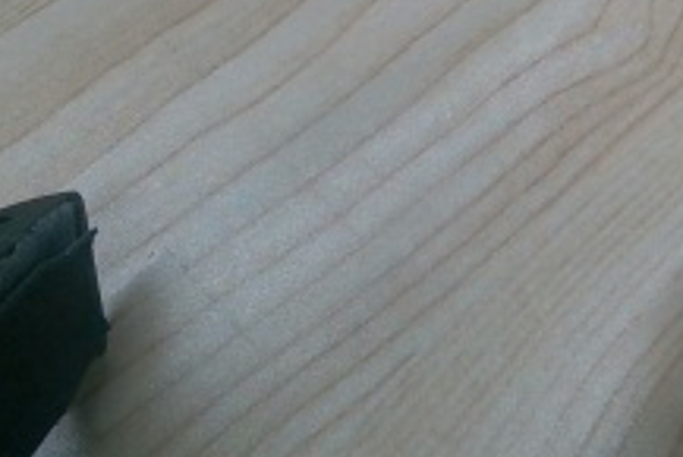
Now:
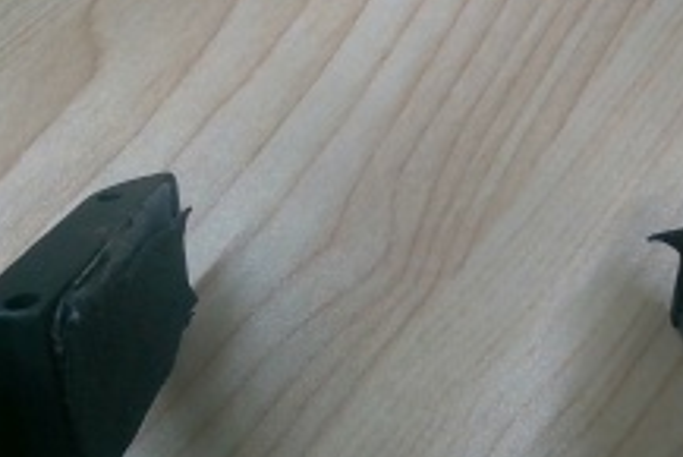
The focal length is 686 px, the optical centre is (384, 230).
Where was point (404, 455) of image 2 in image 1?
[651, 210]
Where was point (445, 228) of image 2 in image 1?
out of view
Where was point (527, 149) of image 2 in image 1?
out of view
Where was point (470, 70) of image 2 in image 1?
out of view
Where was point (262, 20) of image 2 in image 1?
out of view
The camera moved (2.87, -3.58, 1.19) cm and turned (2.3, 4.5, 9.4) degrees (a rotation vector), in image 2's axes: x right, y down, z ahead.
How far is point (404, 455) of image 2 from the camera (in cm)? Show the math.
Match in image 1: (651, 210)
Lens distortion: small
With the camera's turn undone = (651, 210) rotated by (-2.3, -4.5, -9.4) degrees = (586, 200)
Parallax in y = 200 - 455 = -255 px
Pixels from centre = 200 - 230 = -30 px
Depth = (focal length * move down - pixels from centre * move ahead) / parallax = (686 * (-3.58) - (-30) * 1.19) / (-255) = (-2455.88 - (-35.7)) / (-255) = -2420.18 / (-255) = 9.5 cm
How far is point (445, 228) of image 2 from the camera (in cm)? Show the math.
Match in image 1: out of view, so can't triangulate
Depth ≈ 10.9 cm
